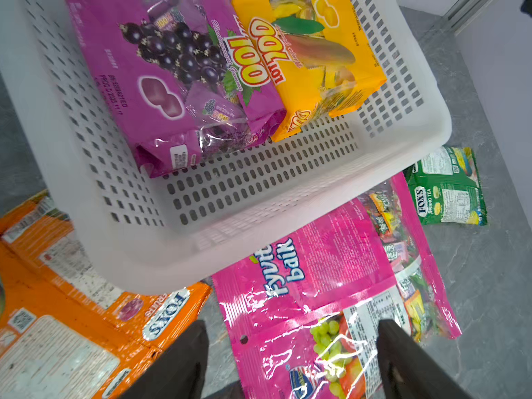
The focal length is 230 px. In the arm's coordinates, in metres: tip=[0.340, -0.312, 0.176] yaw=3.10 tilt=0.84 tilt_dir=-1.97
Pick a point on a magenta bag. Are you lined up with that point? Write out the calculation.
Magenta bag: at (190, 112)
Where the gripper would land if lowered straight down: (233, 300)
Gap right in the image ≈ -0.056 m
Gap up in the image ≈ 0.146 m
Image right, in the arm's axes = (cos(yaw), sin(yaw)) = (cos(3.10), sin(3.10)) = (-0.999, 0.042)
Image up, in the arm's axes = (-sin(yaw), cos(yaw)) = (-0.042, -0.999)
Move = gap right × image right + gap up × image up = -0.056 × (-0.999, 0.042) + 0.146 × (-0.042, -0.999) = (0.050, -0.148) m
Goal = tip + move = (0.340, -0.312) + (0.050, -0.148) = (0.390, -0.460) m
Distance to move = √(0.050² + (-0.148)²) = 0.156 m
Lined up (within 0.02 m)? 0.156 ≥ 0.02, so no
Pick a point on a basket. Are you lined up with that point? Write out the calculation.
Basket: at (176, 217)
Where the gripper would land if lowered straight down: (233, 300)
Gap right in the image ≈ -0.061 m
Gap up in the image ≈ 0.075 m
Image right, in the arm's axes = (cos(yaw), sin(yaw)) = (cos(3.10), sin(3.10)) = (-0.999, 0.042)
Image up, in the arm's axes = (-sin(yaw), cos(yaw)) = (-0.042, -0.999)
Move = gap right × image right + gap up × image up = -0.061 × (-0.999, 0.042) + 0.075 × (-0.042, -0.999) = (0.058, -0.077) m
Goal = tip + move = (0.340, -0.312) + (0.058, -0.077) = (0.398, -0.389) m
Distance to move = √(0.058² + (-0.077)²) = 0.096 m
Lined up (within 0.02 m)? 0.096 ≥ 0.02, so no
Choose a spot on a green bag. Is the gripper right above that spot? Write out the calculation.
Green bag: at (442, 178)
Where the gripper would land if lowered straight down: (233, 300)
Gap right in the image ≈ 0.303 m
Gap up in the image ≈ 0.159 m
Image right, in the arm's axes = (cos(yaw), sin(yaw)) = (cos(3.10), sin(3.10)) = (-0.999, 0.042)
Image up, in the arm's axes = (-sin(yaw), cos(yaw)) = (-0.042, -0.999)
Move = gap right × image right + gap up × image up = 0.303 × (-0.999, 0.042) + 0.159 × (-0.042, -0.999) = (-0.309, -0.146) m
Goal = tip + move = (0.340, -0.312) + (-0.309, -0.146) = (0.031, -0.458) m
Distance to move = √((-0.309)² + (-0.146)²) = 0.342 m
Lined up (within 0.02 m)? 0.342 ≥ 0.02, so no
